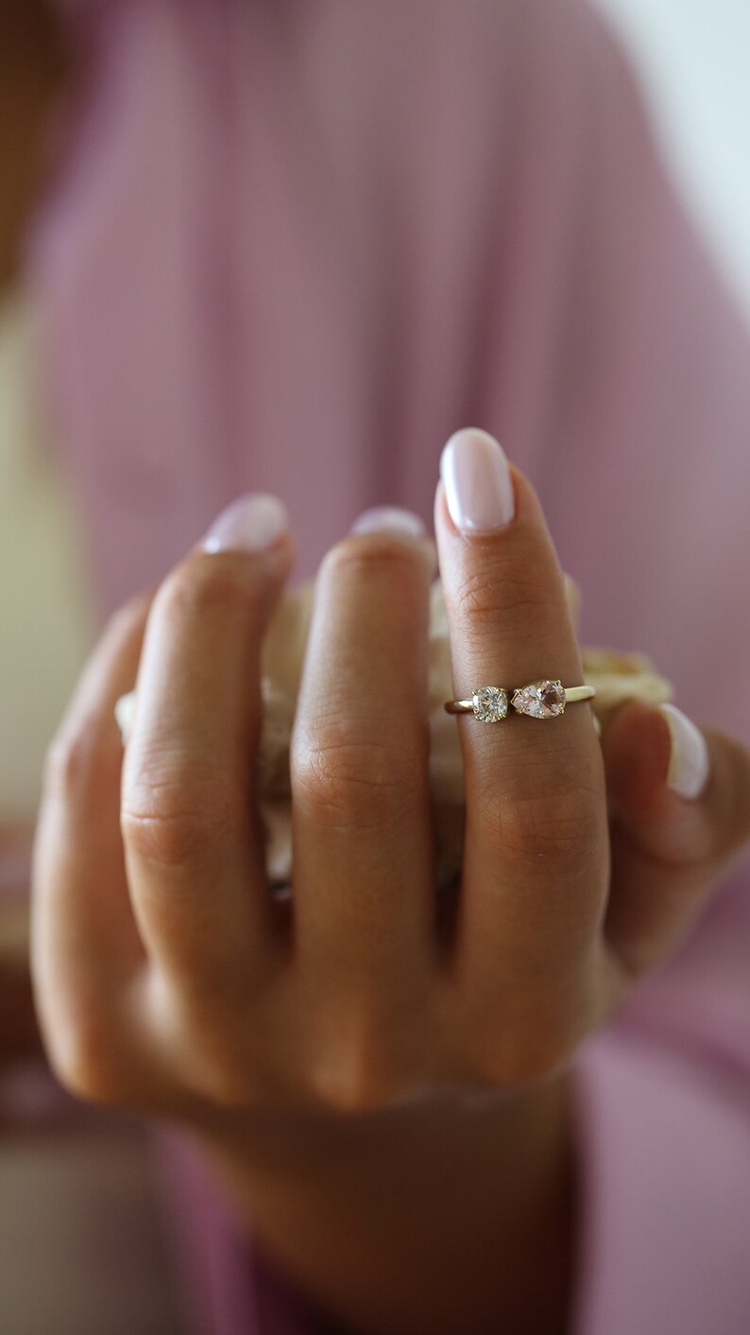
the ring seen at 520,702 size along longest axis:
18 millimetres
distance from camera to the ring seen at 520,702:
160 millimetres
